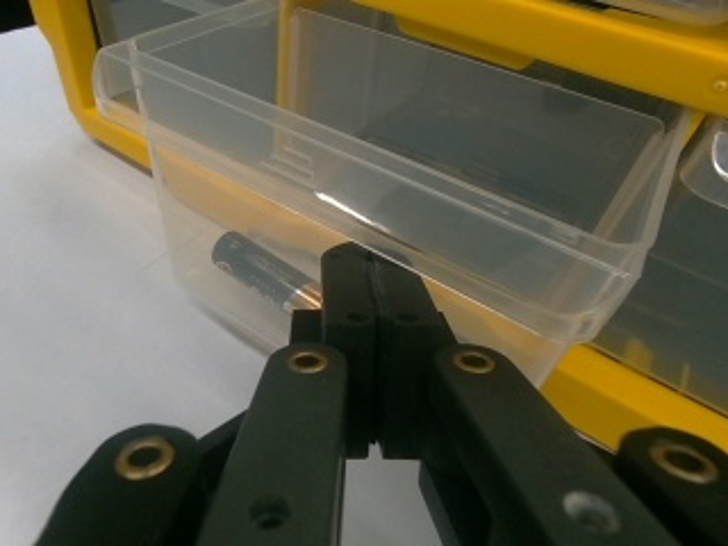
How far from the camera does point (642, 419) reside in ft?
0.520

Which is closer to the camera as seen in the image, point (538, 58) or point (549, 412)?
point (549, 412)

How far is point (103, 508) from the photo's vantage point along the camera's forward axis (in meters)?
0.048

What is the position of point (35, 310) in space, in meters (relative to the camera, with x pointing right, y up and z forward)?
(-0.126, -0.014, 0.178)

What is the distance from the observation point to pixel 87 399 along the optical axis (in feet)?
0.517

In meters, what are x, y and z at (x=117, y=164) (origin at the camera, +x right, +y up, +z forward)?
(-0.130, 0.057, 0.249)

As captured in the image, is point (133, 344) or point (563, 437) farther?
point (133, 344)

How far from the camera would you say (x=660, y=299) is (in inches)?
5.79

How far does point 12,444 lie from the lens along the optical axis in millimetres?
143

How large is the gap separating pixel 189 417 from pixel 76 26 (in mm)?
189

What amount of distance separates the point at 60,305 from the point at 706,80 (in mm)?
209

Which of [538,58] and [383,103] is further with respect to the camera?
[383,103]

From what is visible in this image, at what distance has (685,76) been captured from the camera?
0.365ft

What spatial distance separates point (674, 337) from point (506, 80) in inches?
3.51

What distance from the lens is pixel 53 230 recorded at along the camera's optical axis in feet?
0.686

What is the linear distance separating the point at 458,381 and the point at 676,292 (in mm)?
105

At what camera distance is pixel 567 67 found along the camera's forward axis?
12.5cm

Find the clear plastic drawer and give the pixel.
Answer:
(387, 205)
